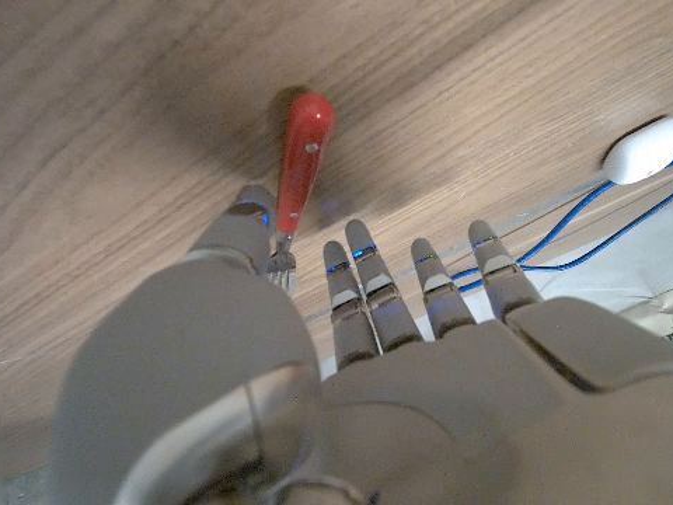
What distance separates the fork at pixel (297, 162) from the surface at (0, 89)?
About 9.4 cm
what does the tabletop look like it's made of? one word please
wood
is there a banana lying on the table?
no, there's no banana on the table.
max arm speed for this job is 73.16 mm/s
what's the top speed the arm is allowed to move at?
73.16 mm/s
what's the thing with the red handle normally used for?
it's a fork, so it's used for picking up and eating food.
